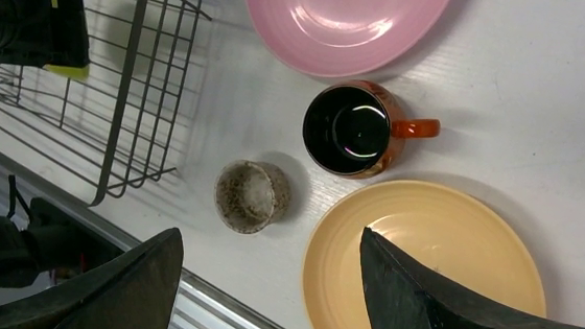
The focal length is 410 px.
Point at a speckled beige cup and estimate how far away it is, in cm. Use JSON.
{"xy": [251, 189], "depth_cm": 43.6}
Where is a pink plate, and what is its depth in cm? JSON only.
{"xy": [340, 6], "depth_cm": 37.1}
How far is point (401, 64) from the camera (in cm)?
35.4
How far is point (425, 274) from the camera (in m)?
0.10
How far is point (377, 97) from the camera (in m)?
0.31
